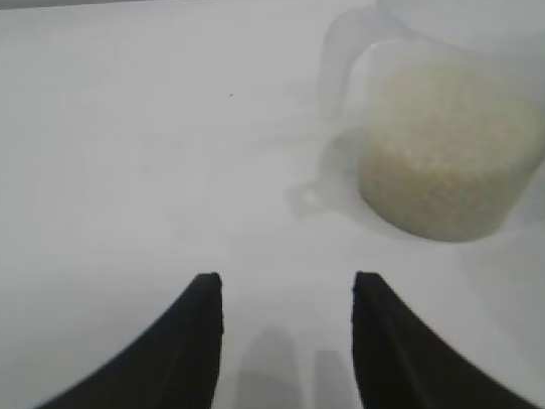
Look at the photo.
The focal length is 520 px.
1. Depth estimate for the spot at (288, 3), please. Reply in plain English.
From the viewpoint of this photo, the spot at (288, 3) is 33.3 cm away.
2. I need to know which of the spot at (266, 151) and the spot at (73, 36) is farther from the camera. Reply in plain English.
Of the spot at (266, 151) and the spot at (73, 36), the one sitting further away is the spot at (73, 36).
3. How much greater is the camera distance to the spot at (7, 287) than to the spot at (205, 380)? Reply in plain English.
The depth of the spot at (7, 287) exceeds that of the spot at (205, 380) by 6.8 cm.
